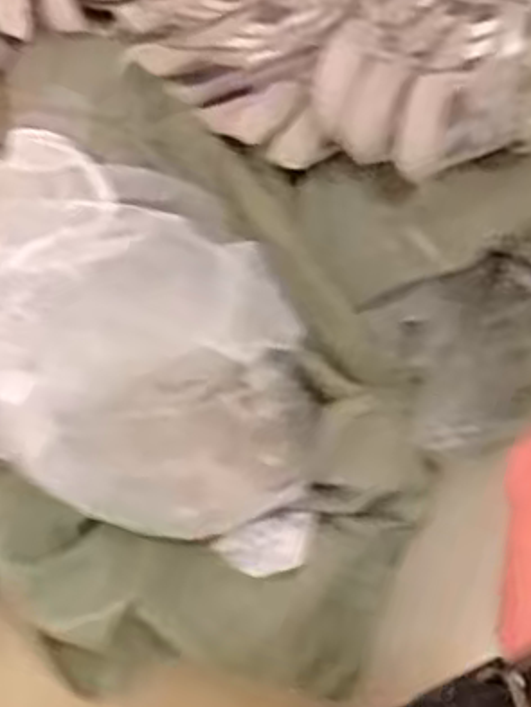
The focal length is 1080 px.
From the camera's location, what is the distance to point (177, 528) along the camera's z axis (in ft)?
3.49

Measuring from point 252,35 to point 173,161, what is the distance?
0.489 feet

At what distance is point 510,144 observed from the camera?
3.689 ft

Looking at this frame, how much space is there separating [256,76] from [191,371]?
11.74 inches

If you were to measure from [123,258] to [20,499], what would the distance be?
0.913ft

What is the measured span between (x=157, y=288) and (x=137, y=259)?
3.3 cm

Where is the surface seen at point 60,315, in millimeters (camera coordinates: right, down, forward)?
(-179, -32, 945)

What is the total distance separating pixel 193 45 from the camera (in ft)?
3.62

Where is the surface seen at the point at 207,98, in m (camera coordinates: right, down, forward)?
(-0.059, -0.256, 1.132)

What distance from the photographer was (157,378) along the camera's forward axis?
1.03 m

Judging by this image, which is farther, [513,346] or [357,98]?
[513,346]

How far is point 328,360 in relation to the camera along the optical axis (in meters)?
1.09

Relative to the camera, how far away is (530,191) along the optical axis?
45.91 inches

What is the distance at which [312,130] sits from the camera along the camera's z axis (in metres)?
1.07

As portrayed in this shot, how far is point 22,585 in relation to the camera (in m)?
1.04

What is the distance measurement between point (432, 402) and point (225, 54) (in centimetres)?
40.8

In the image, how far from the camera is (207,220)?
3.641 ft

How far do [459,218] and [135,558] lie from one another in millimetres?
479

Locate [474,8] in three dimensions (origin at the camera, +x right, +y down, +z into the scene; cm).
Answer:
(19.7, -32.5, 108.3)

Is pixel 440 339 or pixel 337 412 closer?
pixel 337 412
